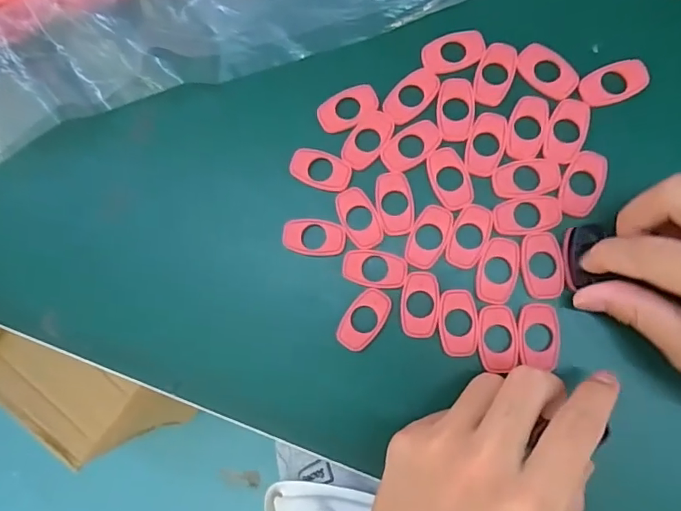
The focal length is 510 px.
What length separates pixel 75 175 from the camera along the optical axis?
0.281 m

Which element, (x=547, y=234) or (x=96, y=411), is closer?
(x=547, y=234)

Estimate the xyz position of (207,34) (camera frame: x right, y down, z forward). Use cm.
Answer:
(-7.2, -12.0, 27.8)

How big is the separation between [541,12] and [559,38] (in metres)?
0.016

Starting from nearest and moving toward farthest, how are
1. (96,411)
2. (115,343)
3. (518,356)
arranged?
(518,356), (115,343), (96,411)

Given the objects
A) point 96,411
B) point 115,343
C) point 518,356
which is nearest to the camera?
point 518,356

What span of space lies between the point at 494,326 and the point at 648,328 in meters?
0.064

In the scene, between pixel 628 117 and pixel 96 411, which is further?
pixel 96 411

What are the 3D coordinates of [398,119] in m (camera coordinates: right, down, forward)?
(0.030, -0.070, 0.265)

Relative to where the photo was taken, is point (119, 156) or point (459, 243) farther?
point (119, 156)

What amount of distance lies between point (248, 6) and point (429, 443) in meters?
0.244

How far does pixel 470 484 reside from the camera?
7.57 inches

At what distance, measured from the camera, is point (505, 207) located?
0.830 feet

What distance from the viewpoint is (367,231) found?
0.258 metres

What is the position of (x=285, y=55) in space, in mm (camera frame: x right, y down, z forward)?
(-30, -108, 277)

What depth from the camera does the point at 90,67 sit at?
0.268m

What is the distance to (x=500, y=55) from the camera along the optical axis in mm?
263

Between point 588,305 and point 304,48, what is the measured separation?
0.641ft

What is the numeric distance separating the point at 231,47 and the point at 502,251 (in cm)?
17.8

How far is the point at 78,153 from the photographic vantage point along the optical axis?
281 mm

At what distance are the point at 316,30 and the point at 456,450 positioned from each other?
0.731 feet

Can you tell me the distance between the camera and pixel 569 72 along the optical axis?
0.259 metres

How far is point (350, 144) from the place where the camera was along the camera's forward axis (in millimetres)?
266
